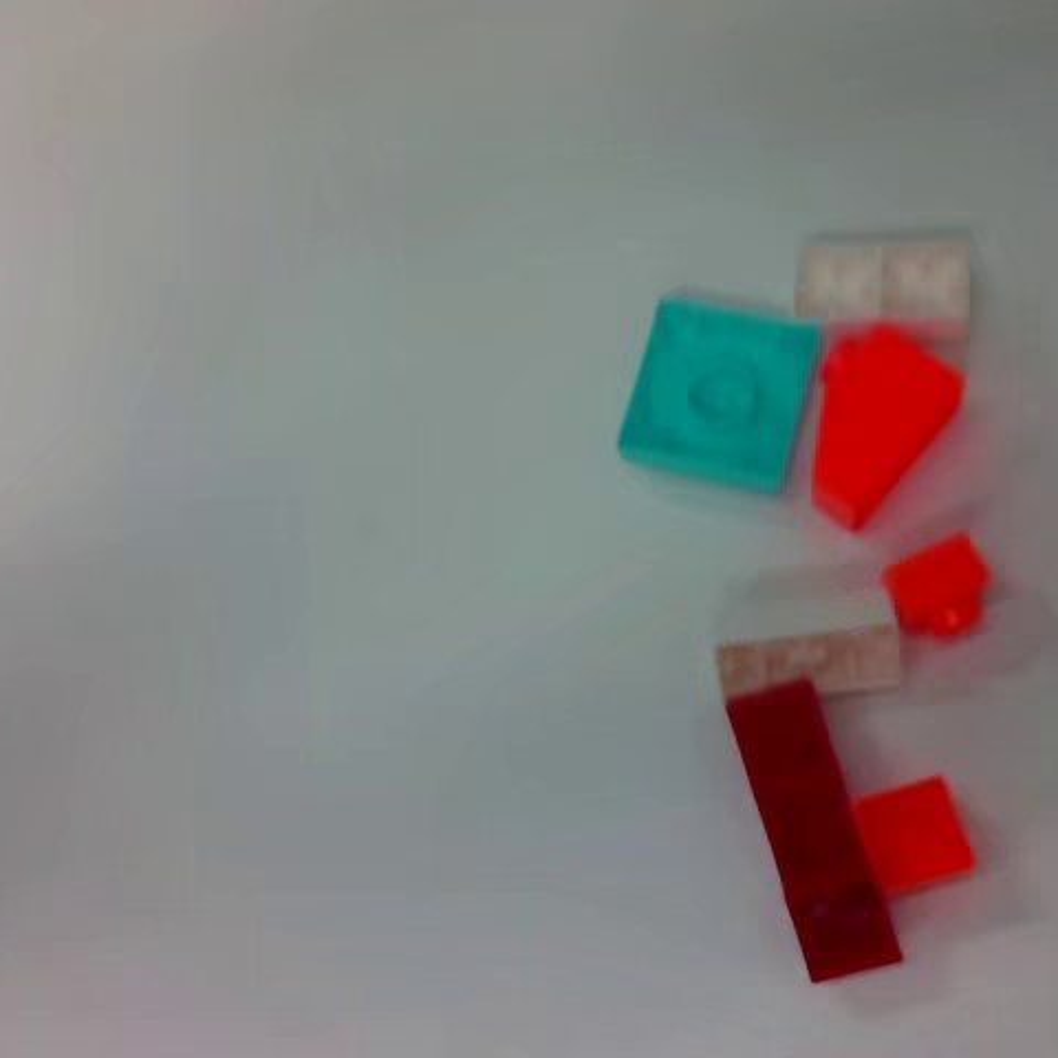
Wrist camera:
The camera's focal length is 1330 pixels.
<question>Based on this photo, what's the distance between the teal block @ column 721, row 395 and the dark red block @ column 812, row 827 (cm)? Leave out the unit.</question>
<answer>8.0</answer>
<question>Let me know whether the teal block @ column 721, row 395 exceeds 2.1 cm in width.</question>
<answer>Yes.</answer>
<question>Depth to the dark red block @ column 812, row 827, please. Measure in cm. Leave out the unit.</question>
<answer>22.0</answer>
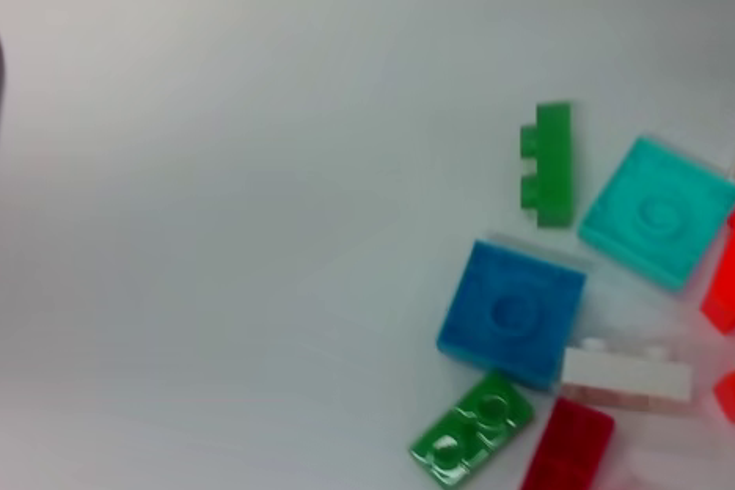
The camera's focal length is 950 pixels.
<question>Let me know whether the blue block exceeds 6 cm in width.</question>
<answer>No.</answer>
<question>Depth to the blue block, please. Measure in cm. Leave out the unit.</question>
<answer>24.7</answer>
